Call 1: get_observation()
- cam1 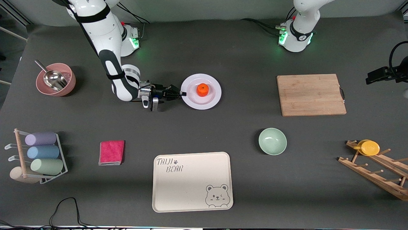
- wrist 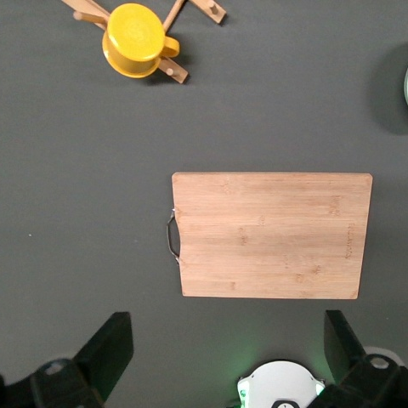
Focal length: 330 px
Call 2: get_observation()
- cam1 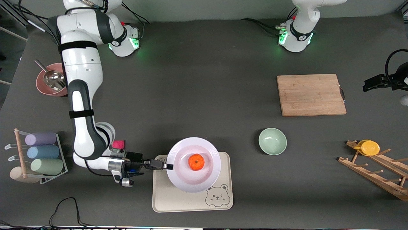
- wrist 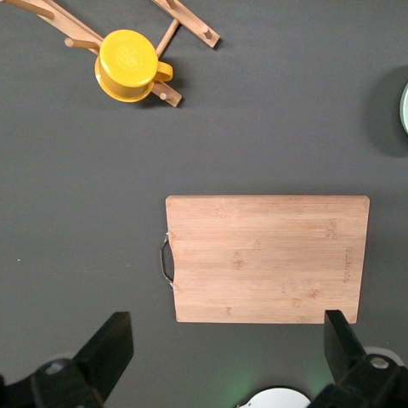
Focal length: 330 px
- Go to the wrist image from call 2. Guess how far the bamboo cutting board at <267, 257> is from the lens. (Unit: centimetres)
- approximately 56.4cm
